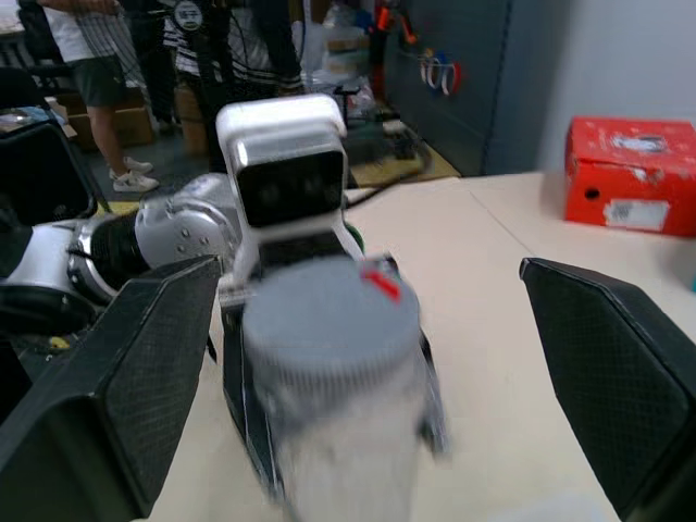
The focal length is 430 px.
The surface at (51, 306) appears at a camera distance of 11 in.
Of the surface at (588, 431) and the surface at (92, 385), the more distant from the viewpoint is the surface at (588, 431).
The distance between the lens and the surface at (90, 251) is 12 in.
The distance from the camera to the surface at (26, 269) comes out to 11 in.
